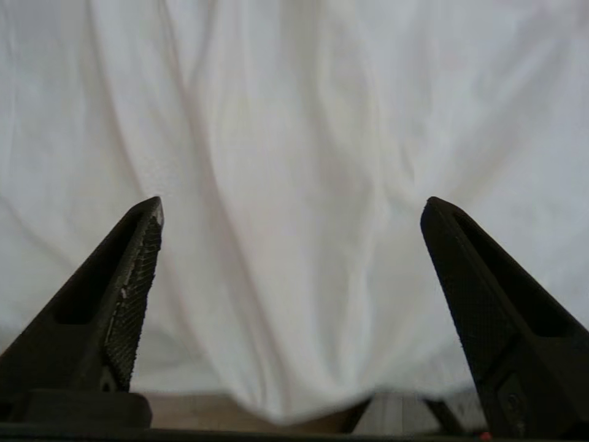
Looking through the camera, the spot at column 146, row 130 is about 329mm away.
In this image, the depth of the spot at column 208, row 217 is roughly 323mm.
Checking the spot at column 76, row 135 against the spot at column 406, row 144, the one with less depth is the spot at column 406, row 144.
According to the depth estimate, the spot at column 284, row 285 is 319mm from the camera.
